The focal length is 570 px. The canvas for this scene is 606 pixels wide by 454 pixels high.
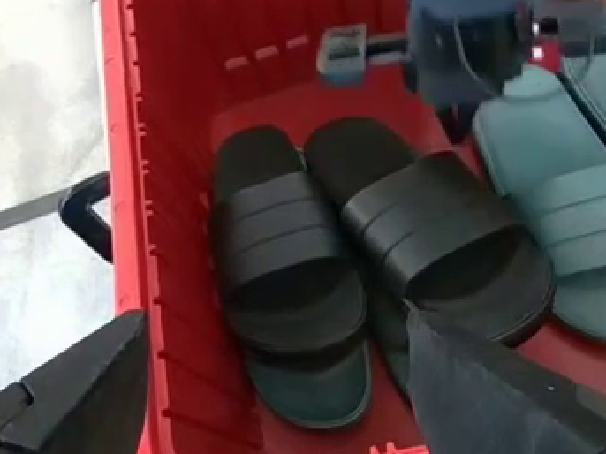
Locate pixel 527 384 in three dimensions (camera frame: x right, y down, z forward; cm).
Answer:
(2.9, 2.1, 7.9)

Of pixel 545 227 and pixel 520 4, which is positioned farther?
pixel 545 227

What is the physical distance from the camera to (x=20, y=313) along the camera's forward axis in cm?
155.0

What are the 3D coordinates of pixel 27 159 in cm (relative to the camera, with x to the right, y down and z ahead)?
(-91.8, -22.5, 181.4)

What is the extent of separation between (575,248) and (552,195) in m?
0.042

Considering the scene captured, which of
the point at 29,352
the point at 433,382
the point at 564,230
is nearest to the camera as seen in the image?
the point at 433,382

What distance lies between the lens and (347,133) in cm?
48.7

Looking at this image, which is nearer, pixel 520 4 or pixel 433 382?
pixel 433 382

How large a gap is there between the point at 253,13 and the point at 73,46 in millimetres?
1762

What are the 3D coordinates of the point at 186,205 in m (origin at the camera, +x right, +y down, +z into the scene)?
(-0.089, -0.016, 0.427)

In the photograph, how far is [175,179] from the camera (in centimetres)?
42.2

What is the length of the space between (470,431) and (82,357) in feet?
0.188

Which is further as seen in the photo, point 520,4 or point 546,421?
point 520,4

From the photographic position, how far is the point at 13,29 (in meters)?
2.141

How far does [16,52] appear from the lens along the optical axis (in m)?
2.070

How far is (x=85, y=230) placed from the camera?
2.004 ft

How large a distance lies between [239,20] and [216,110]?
0.326 feet

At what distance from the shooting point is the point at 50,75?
1.975 m

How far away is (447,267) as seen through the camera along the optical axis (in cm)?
38.7

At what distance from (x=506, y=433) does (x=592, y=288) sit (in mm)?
410

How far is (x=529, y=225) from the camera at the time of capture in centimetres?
45.7

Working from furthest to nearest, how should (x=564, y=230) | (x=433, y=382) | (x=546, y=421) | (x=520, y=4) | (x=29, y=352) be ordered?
1. (x=29, y=352)
2. (x=564, y=230)
3. (x=520, y=4)
4. (x=433, y=382)
5. (x=546, y=421)

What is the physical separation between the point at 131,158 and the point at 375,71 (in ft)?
1.029
